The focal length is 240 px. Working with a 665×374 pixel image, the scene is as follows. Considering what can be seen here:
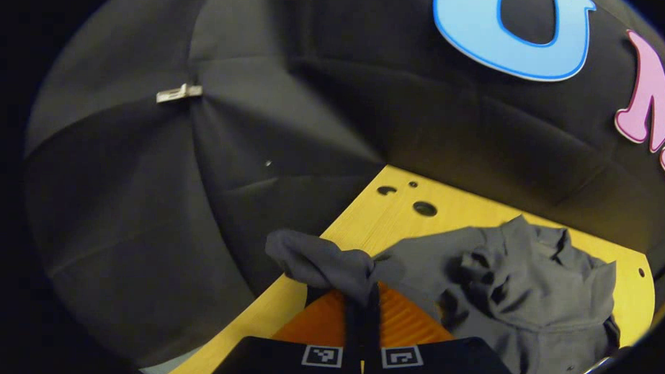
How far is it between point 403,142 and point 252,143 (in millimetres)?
359

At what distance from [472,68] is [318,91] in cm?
34.2

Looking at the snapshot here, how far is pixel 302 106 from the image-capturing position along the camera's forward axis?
0.515 m

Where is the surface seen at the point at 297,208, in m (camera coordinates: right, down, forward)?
(-0.100, 0.070, 0.655)

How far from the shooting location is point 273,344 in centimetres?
7.2

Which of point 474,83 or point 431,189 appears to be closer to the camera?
point 474,83

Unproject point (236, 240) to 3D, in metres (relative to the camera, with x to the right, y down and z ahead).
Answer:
(-0.274, 0.168, 0.598)

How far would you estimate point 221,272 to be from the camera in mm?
589

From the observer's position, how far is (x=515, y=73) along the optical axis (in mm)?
245

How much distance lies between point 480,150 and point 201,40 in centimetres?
66.0

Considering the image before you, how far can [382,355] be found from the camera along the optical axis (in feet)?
0.214

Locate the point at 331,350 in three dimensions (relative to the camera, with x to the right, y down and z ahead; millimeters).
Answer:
(-4, 74, 70)

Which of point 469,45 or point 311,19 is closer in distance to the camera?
point 469,45

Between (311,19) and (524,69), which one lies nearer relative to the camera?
(524,69)

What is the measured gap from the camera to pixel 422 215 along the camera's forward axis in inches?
17.09

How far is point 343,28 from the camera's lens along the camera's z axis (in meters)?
0.359

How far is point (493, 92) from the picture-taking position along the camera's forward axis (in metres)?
0.298

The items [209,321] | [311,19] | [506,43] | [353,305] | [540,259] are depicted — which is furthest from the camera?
[209,321]

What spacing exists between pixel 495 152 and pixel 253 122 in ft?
1.760

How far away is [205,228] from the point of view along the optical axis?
531mm

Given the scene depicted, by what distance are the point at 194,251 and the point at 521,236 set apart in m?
0.785

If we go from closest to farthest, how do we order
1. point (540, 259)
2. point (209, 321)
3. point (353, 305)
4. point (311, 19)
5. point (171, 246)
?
1. point (353, 305)
2. point (540, 259)
3. point (311, 19)
4. point (171, 246)
5. point (209, 321)

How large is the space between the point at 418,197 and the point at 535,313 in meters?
0.367
